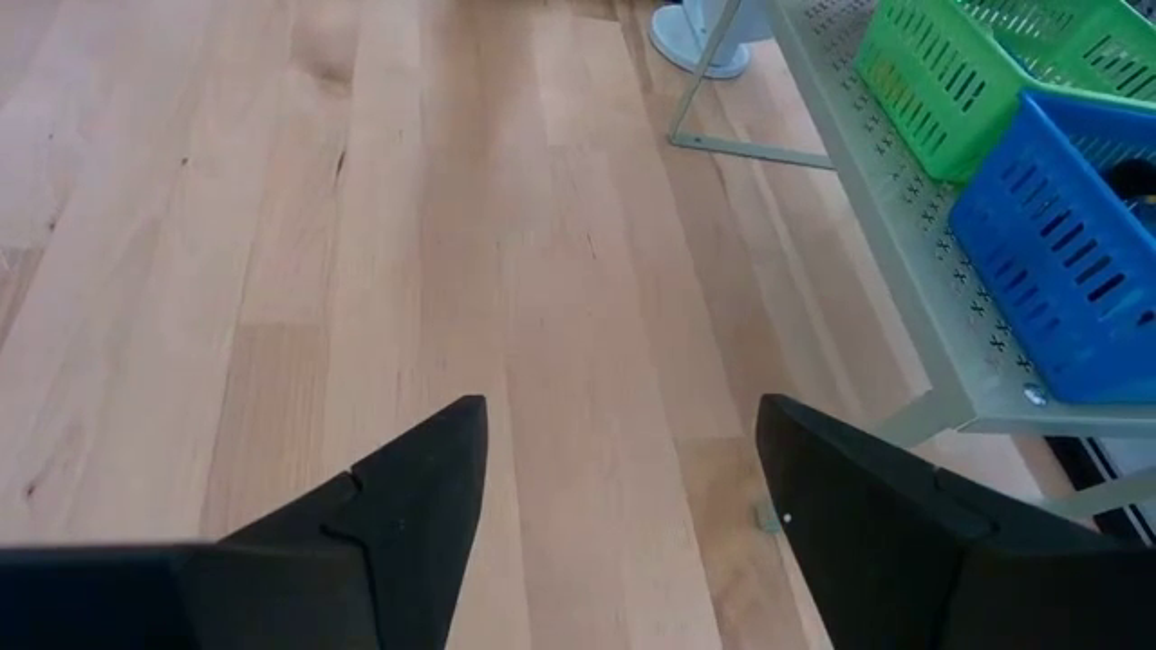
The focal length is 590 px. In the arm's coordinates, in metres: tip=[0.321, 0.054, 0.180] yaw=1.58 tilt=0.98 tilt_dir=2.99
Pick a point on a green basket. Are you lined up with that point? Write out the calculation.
Green basket: pixel (949, 51)
Going straight down, the gripper lands at: (498, 600)
Error right in the image ≈ 0.156 m
Error up in the image ≈ 0.194 m
Image right, in the arm's axes = (cos(yaw), sin(yaw)) = (cos(1.58), sin(1.58)) = (-0.009, 1.000)
Image up, in the arm's axes = (-sin(yaw), cos(yaw)) = (-1.000, -0.009)
Move = error right × image right + error up × image up = 0.156 × (-0.009, 1.000) + 0.194 × (-1.000, -0.009) = (-0.195, 0.154) m
New position = tip + move = (0.321, 0.054) + (-0.195, 0.154) = (0.126, 0.208) m
Distance to move = √((-0.195)² + 0.154²) = 0.248 m
Lined up (within 0.02 m)? 0.248 ≥ 0.02, so no
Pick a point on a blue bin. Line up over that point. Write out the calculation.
Blue bin: pixel (1057, 244)
Going straight down, the gripper lands at: (498, 600)
Error right in the image ≈ 0.167 m
Error up in the image ≈ 0.092 m
Image right, in the arm's axes = (cos(yaw), sin(yaw)) = (cos(1.58), sin(1.58)) = (-0.009, 1.000)
Image up, in the arm's axes = (-sin(yaw), cos(yaw)) = (-1.000, -0.009)
Move = error right × image right + error up × image up = 0.167 × (-0.009, 1.000) + 0.092 × (-1.000, -0.009) = (-0.094, 0.166) m
New position = tip + move = (0.321, 0.054) + (-0.094, 0.166) = (0.227, 0.220) m
Distance to move = √((-0.094)² + 0.166²) = 0.191 m
Lined up to begin with (within 0.02 m)? 0.191 ≥ 0.02, so no
